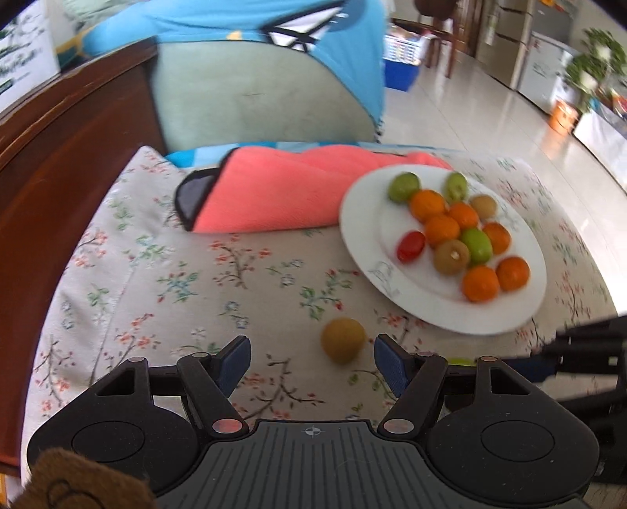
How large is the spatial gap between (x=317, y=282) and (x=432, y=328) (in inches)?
3.69

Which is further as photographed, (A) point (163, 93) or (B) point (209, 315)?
(A) point (163, 93)

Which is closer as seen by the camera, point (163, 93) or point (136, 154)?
point (136, 154)

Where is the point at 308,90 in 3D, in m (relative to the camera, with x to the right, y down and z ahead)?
(-0.007, -0.233, 0.327)

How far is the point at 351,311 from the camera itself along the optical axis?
0.208m

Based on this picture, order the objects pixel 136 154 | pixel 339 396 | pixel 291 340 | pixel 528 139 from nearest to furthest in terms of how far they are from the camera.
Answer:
pixel 339 396, pixel 291 340, pixel 136 154, pixel 528 139

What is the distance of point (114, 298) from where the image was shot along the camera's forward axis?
213 mm

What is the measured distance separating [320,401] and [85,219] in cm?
26.8

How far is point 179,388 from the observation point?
3.32 inches

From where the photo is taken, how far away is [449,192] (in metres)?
0.269

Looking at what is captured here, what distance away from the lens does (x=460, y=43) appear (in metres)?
3.064

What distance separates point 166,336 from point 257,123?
1.012 feet

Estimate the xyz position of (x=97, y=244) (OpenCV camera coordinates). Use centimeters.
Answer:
(-19.6, -2.4, 21.1)

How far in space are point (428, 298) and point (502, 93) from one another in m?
2.806

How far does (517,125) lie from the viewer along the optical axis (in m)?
1.361

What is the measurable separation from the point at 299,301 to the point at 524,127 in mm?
2043

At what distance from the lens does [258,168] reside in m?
0.266

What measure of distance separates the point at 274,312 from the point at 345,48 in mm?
313

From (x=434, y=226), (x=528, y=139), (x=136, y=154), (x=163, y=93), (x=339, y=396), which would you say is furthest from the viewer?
(x=528, y=139)

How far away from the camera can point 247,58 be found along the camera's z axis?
288mm

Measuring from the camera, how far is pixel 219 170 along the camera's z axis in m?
0.252

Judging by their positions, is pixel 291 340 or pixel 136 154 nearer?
pixel 291 340

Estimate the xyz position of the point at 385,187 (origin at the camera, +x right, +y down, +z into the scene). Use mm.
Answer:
(72, -84, 281)
